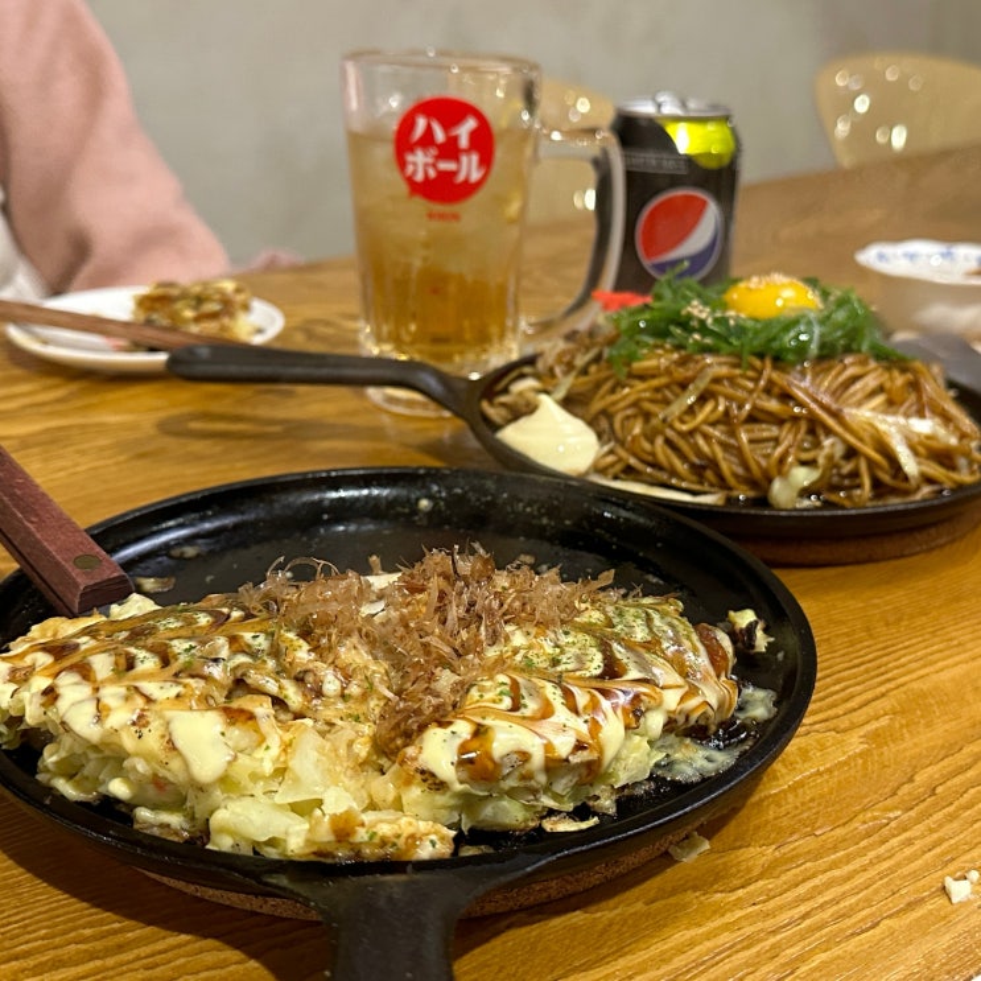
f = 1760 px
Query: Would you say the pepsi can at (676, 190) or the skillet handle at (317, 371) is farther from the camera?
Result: The pepsi can.
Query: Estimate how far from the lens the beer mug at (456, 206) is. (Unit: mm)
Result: 773 millimetres.
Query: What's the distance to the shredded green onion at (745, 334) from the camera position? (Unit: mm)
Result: 735 millimetres.
